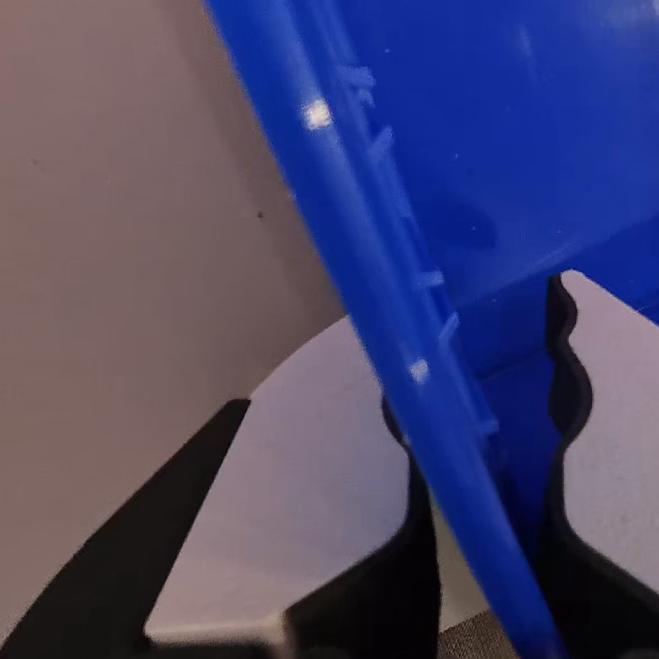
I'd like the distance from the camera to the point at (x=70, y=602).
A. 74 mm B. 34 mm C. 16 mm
A. 74 mm

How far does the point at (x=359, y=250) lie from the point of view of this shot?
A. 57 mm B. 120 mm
A. 57 mm

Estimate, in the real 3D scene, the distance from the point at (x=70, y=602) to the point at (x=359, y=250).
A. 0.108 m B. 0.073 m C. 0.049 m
C. 0.049 m

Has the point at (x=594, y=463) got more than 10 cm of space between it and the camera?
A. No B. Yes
A. No

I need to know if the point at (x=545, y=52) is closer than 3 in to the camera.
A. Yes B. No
B. No

